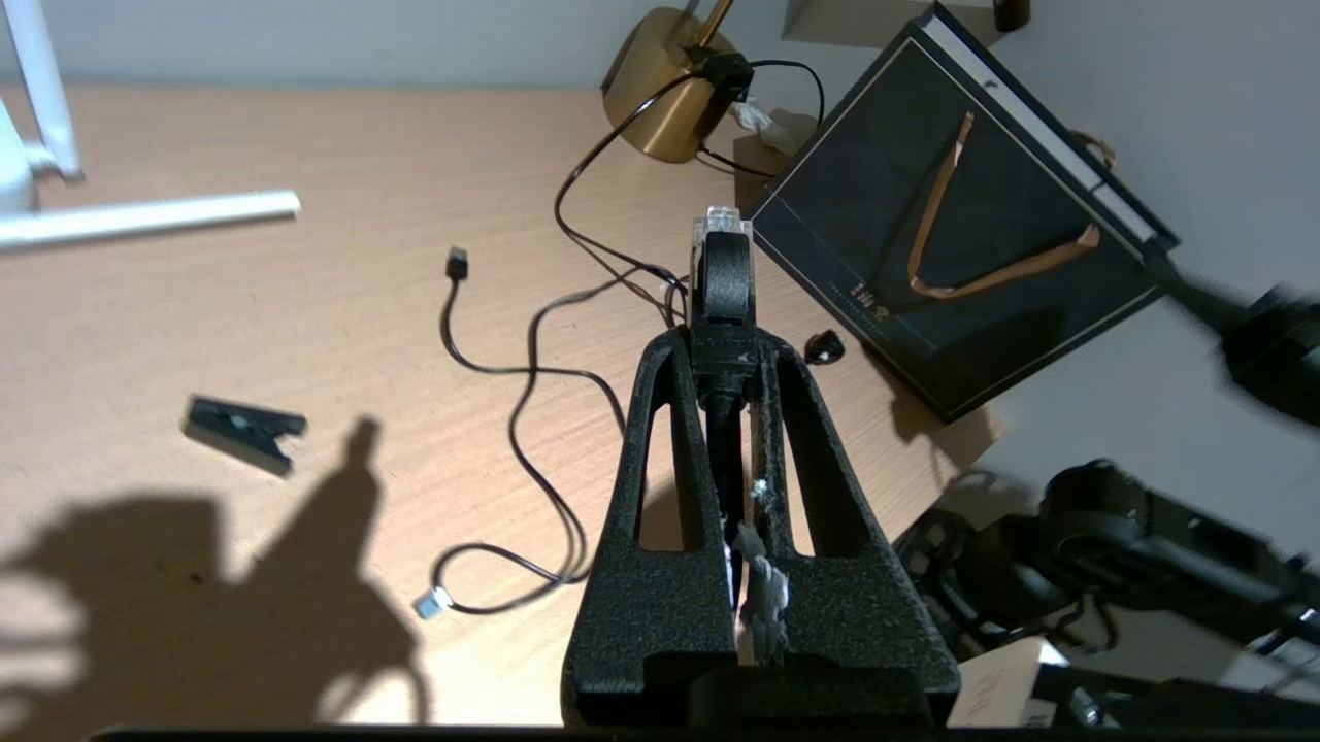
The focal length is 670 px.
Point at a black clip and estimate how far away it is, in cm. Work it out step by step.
Pixel: (235, 429)
Opposite edges: (235, 455), (251, 407)
Size in pixels = √((251 − 235)² + (455 − 407)²) = 51 px
Real size ≈ 2.8 cm
Depth = focal length × real size / size in pixels = 670 × 2.8 / 51 = 36.8 cm
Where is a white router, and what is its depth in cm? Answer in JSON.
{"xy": [34, 228], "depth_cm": 37.6}
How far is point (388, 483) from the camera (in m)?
0.41
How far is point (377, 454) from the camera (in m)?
0.42
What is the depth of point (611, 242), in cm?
63.6
